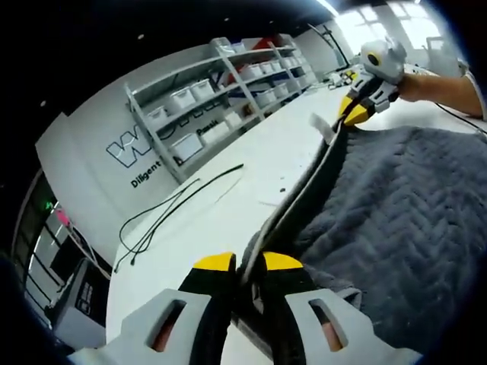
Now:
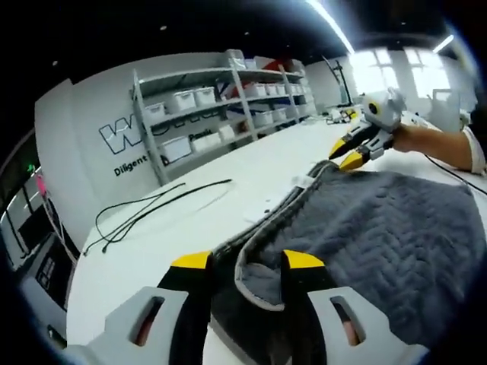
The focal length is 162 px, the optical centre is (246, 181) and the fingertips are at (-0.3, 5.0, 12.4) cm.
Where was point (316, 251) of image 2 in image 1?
[339, 227]
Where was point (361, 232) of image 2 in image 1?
[385, 197]
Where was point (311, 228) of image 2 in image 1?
[330, 202]
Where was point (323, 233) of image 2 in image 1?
[343, 204]
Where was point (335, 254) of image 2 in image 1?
[360, 227]
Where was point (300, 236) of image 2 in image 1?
[320, 213]
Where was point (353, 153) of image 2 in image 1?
[358, 108]
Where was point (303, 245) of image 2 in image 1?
[326, 222]
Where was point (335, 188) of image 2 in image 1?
[350, 152]
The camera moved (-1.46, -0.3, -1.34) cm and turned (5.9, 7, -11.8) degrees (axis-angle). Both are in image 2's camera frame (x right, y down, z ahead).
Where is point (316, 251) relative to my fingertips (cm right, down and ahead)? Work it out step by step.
Match in image 1: (339, 227)
Lens distortion: noticeable, but triangulation still works here
Corrected for the turn = (339, 227) rotated by (-5.9, -7, 11.8) degrees = (305, 258)
Disparity in x = 305 − 316 = -11 px
Pixels from centre = 305 − 246 = 59 px
Depth = (focal length × move right − pixels from centre × move ahead) / disparity = (162 × (-1.46) − 59 × (-1.34)) / (-11) = (-236.52 − (-79.06)) / (-11) = -157.46 / (-11) = 14.3 cm
Right of the camera ≈ 7.2 cm
Down from the camera ≈ 7.2 cm
Offset = (right, down, depth) − fingertips = (7.2, 7.2, 14.3) − (-0.3, 5.0, 12.4) = (7.5, 2.2, 1.9) cm
Between the fingers? no
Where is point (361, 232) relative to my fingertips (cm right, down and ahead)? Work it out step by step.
Match in image 1: (385, 197)
Lens distortion: too large to triangulate
Estimated depth ≈ 14.0 cm
Right of the camera ≈ 12.9 cm
Down from the camera ≈ 5.6 cm
Offset = (right, down, depth) − fingertips = (12.9, 5.6, 14.0) − (-0.3, 5.0, 12.4) = (13.2, 0.6, 1.6) cm
Between the fingers? no
